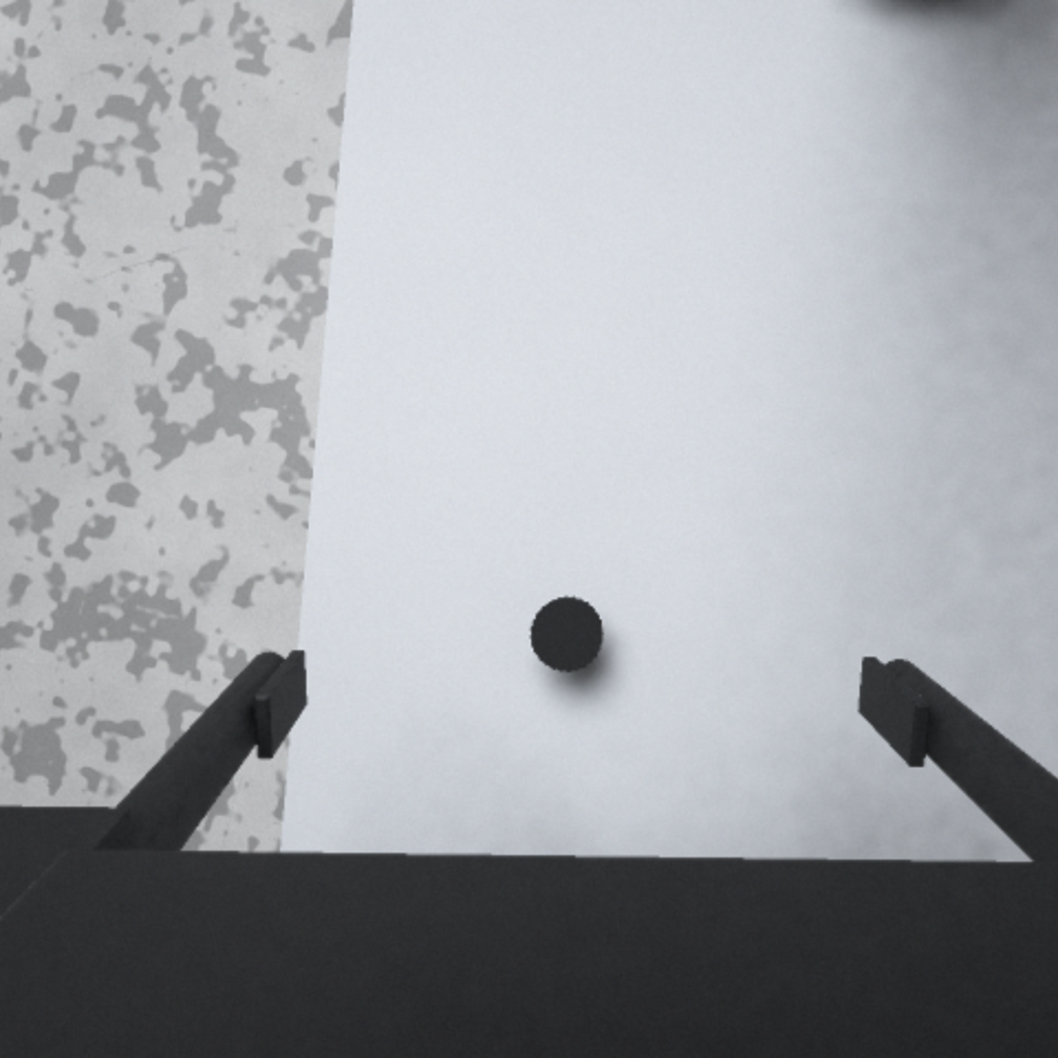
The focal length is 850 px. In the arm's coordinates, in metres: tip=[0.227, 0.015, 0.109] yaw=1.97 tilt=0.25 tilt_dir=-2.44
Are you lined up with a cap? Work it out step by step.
Cap: at (567, 633)
Spot straight below the gripper: (586, 646)
Gap right in the picture ≈ -0.005 m
Gap up in the picture ≈ 0.003 m
Picture right, in the arm's axes = (cos(yaw), sin(yaw)) = (cos(1.97), sin(1.97)) = (-0.389, 0.921)
Picture up, in the arm's axes = (-sin(yaw), cos(yaw)) = (-0.921, -0.389)
Move = gap right × picture right + gap up × picture up = -0.005 × (-0.389, 0.921) + 0.003 × (-0.921, -0.389) = (-0.001, -0.006) m
Goal = tip + move = (0.227, 0.015) + (-0.001, -0.006) = (0.226, 0.009) m
Distance to move = √((-0.001)² + (-0.006)²) = 0.006 m
Lined up (within 0.02 m)? 0.006 < 0.02, so yes
